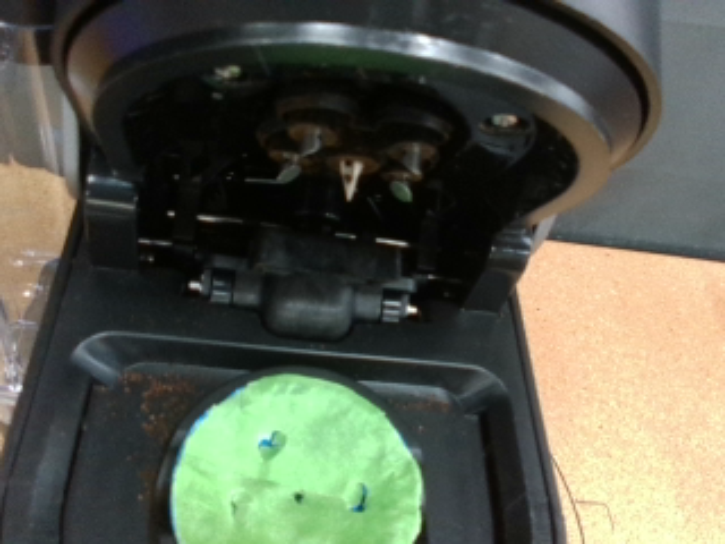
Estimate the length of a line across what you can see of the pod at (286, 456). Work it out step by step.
Real size ≈ 5.4 cm
Edges: (166, 456), (415, 456)
Size in the image = 415 − 166 = 249 px
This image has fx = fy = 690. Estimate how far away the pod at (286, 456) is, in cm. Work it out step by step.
Distance from the camera = focal length × real size ÷ size in the image = 690 × 5.4 ÷ 249 = 15.0 cm
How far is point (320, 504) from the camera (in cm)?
14.4
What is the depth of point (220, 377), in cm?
16.7
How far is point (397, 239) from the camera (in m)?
0.195
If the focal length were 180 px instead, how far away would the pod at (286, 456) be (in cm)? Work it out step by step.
Distance from the camera = focal length × real size ÷ size in the image = 180 × 5.4 ÷ 249 = 3.9 cm
